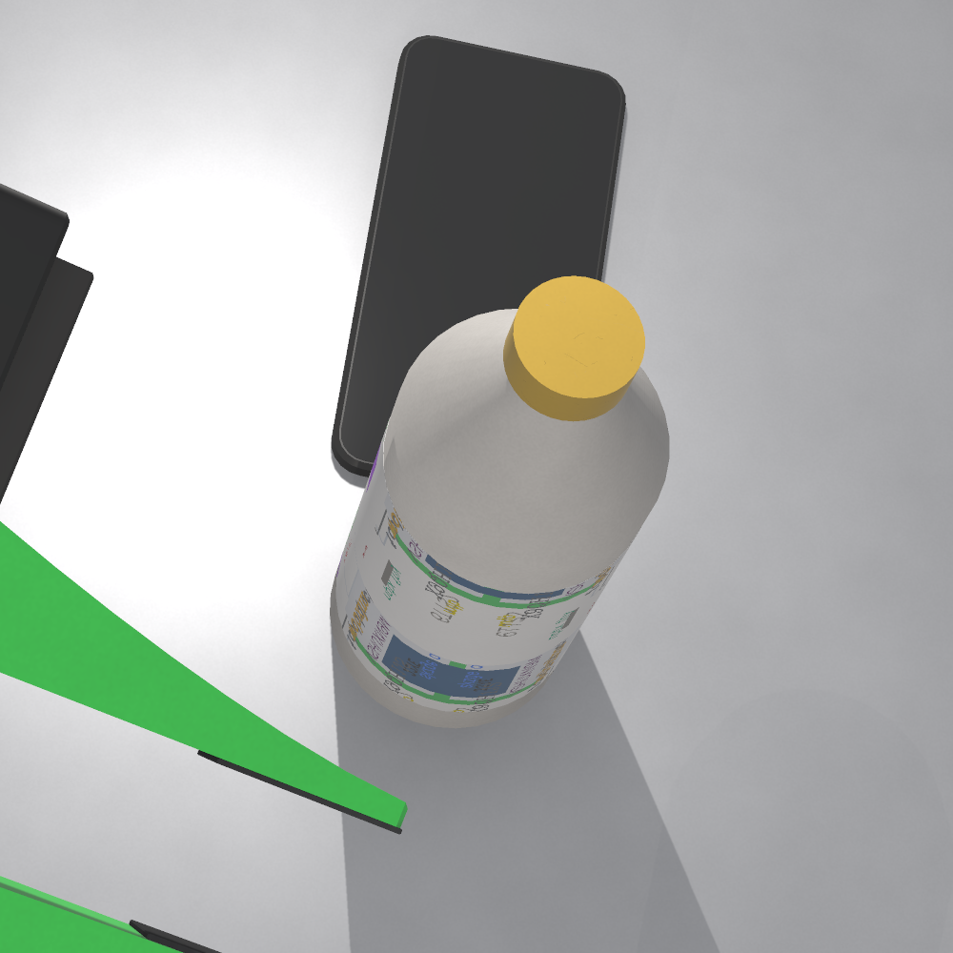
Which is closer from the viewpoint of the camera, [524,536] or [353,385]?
[524,536]

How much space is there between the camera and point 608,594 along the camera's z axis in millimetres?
809

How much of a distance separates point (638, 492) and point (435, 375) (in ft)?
0.181

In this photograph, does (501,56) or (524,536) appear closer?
(524,536)

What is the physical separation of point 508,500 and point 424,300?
0.590 ft

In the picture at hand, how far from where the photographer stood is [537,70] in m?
0.862

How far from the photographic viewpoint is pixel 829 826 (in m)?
0.794

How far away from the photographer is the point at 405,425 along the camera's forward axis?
2.204 feet

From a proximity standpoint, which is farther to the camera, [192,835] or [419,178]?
[419,178]

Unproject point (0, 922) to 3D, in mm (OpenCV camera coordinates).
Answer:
(-60, 56, 357)

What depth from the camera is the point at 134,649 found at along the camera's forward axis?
362mm

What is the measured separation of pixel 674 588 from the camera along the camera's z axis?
32.02 inches

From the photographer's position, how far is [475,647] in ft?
2.370

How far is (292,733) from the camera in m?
0.778

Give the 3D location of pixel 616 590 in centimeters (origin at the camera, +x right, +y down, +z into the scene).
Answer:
(4.0, 3.3, 81.0)

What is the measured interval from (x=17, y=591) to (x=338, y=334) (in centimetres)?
47.4

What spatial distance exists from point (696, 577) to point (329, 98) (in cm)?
18.4
